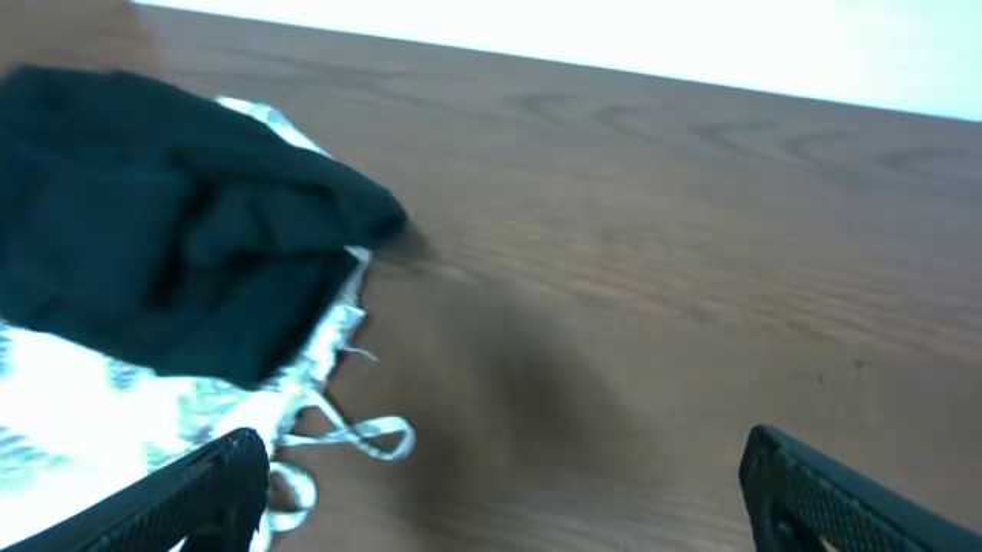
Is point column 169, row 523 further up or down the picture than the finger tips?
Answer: Down.
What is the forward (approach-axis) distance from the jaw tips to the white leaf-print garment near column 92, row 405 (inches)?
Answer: 5.0 in.
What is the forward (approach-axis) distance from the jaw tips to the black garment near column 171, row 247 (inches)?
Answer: 5.8 in.
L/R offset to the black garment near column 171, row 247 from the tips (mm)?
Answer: Left 154 mm.
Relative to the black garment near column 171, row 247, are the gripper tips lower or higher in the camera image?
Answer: Lower.
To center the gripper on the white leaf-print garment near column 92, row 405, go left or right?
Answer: Left.
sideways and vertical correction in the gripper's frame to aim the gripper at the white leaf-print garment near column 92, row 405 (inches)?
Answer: Left 8.1 in, down 3.9 in.
